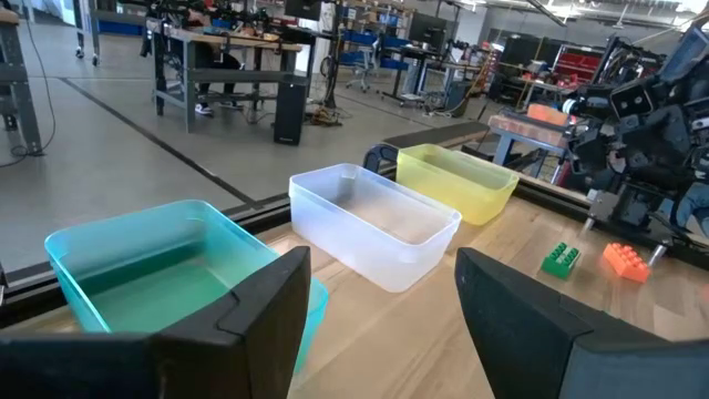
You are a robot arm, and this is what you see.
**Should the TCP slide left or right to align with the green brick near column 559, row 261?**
right

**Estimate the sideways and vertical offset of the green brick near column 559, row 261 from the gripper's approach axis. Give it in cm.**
right 25.5 centimeters / down 17.6 centimeters

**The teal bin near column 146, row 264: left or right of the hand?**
left

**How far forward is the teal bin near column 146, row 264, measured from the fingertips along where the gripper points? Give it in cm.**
18.9 centimeters

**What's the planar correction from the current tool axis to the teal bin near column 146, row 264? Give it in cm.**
left 20.2 centimeters / down 10.8 centimeters

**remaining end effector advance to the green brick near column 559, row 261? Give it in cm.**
31.9 centimeters

